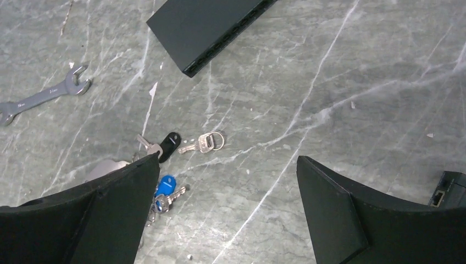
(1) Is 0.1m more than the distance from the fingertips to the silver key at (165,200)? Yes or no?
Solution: no
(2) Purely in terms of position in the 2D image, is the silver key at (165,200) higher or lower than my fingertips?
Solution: lower
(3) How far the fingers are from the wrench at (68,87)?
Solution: 0.367m
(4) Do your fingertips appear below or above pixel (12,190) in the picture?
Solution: above
